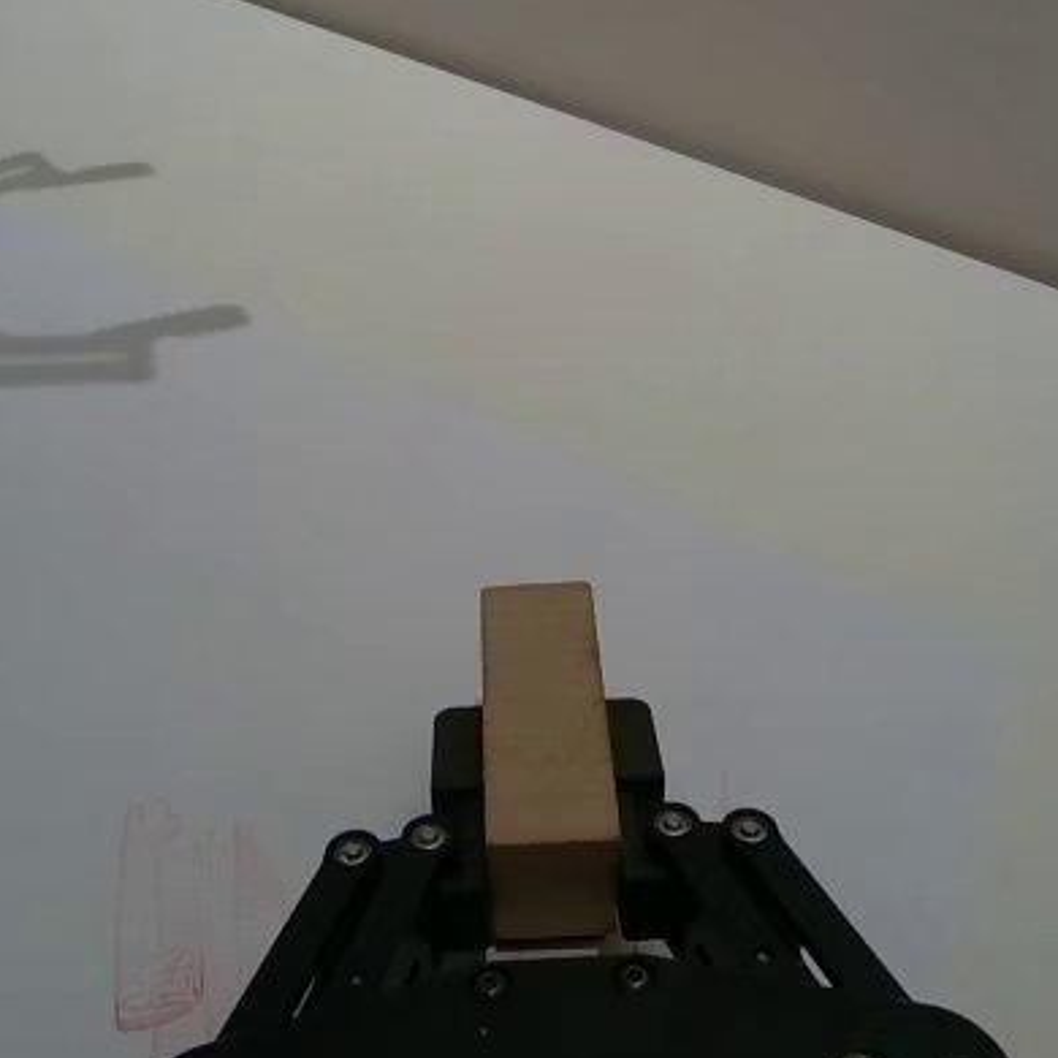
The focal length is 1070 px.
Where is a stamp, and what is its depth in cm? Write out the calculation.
Pixel: (546, 655)
Endpoints: (482, 767), (615, 764)
Size in the image = √((615 − 482)² + (767 − 764)²) = 133 px
Physical size ≈ 1.9 cm
Distance from the camera = focal length × physical size / size in the image = 1070 × 1.9 / 133 = 15.3 cm
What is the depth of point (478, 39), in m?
0.41
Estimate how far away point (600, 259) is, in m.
0.32
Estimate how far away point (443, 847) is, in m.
0.14
